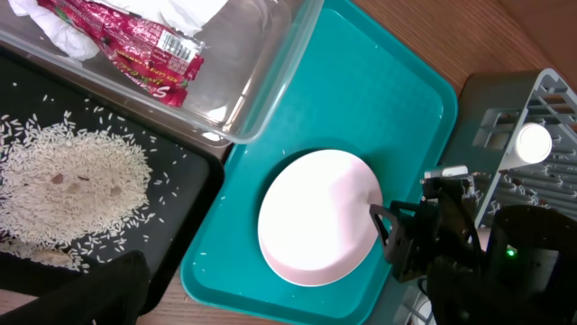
Checking alignment with the teal tray near [396, 99]: does the arm go left or right?
right
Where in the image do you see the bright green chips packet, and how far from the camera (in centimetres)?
Bright green chips packet not found
to point at the red wrapper near [144, 45] how must the gripper move in left right and up down
Report lengths in centimetres. No need to be exact. Use signs: + is right and down.
[-13, -5]
